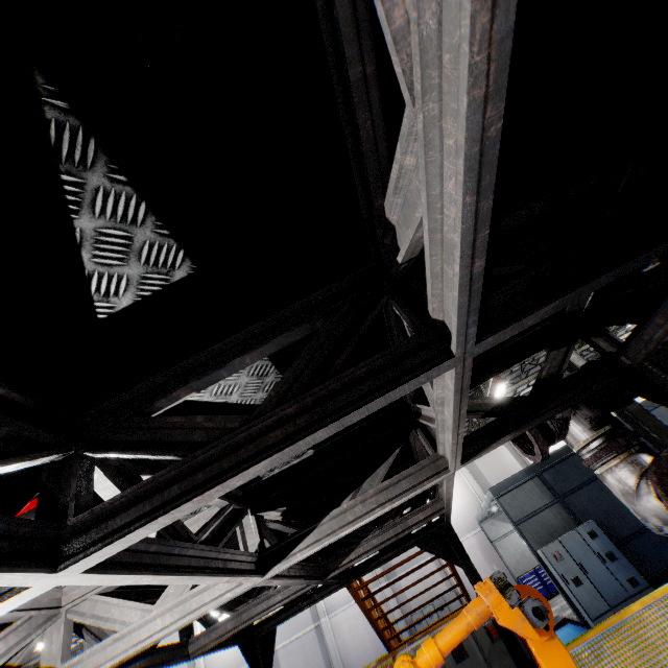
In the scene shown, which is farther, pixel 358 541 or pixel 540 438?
pixel 358 541

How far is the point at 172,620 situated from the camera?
116 inches

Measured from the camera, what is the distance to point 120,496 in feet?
4.95

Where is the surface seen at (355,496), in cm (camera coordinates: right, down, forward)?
(20, 153, 316)

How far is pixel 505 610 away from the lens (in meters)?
2.95

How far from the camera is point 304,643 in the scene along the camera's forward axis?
769 inches

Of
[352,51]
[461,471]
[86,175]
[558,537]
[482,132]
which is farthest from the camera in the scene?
[461,471]

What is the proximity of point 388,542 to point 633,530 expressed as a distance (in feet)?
40.8

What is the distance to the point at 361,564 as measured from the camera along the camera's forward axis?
6195 millimetres

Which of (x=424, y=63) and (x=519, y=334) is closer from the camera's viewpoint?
(x=424, y=63)

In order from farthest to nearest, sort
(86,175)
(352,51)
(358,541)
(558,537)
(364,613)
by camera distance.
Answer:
(558,537), (364,613), (358,541), (86,175), (352,51)

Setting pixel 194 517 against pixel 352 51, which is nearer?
pixel 352 51

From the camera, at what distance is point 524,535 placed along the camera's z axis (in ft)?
40.0

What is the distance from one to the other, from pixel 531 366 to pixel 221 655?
83.3 feet

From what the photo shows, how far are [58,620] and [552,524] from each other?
1450cm

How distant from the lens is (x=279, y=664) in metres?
19.3

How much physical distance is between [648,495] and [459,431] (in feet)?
5.71

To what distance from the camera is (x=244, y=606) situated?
181 inches

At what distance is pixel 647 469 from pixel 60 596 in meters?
5.41

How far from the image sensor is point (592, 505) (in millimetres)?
12180

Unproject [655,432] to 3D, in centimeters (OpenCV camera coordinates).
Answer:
(785, 240, 814)

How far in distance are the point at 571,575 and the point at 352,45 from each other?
15.1 m

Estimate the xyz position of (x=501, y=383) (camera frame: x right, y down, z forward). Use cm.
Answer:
(746, 221, 1488)
